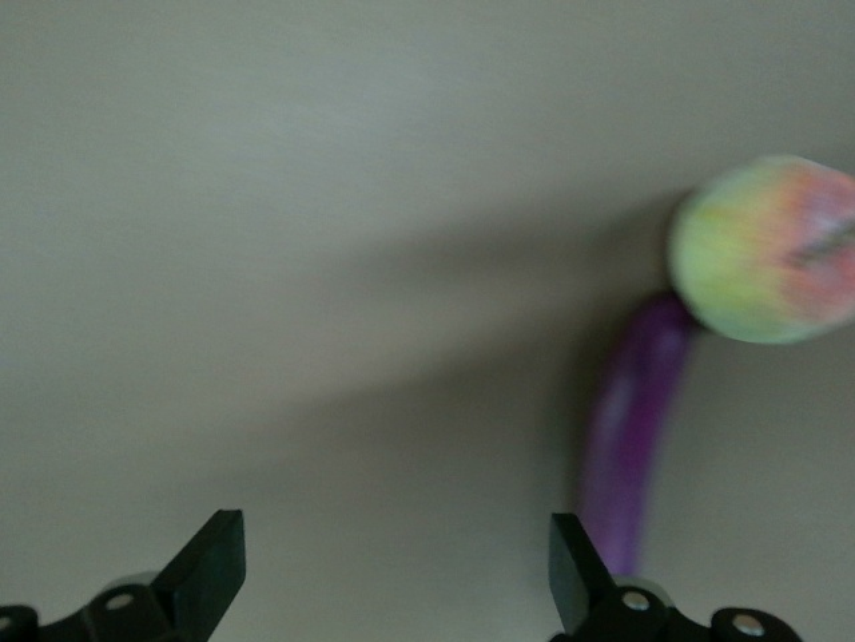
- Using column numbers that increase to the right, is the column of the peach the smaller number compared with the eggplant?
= no
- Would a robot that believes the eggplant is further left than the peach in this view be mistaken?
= no
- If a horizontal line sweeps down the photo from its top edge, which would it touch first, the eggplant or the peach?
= the peach
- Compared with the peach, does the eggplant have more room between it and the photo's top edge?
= yes
